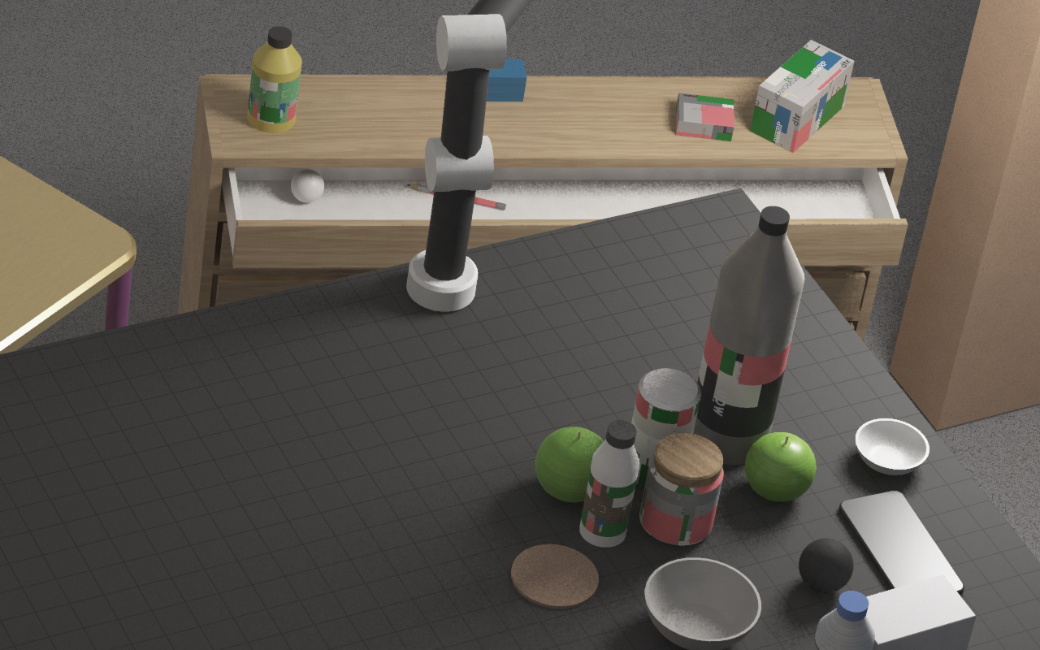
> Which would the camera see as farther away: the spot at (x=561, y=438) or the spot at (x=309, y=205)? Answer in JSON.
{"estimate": "spot at (x=309, y=205)"}
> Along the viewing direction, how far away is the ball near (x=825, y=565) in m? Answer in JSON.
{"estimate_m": 4.09}
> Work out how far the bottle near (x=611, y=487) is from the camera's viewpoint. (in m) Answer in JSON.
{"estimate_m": 4.08}
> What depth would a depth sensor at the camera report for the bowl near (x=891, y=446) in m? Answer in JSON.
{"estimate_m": 4.31}
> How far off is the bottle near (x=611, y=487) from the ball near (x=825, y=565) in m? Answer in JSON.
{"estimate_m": 0.24}
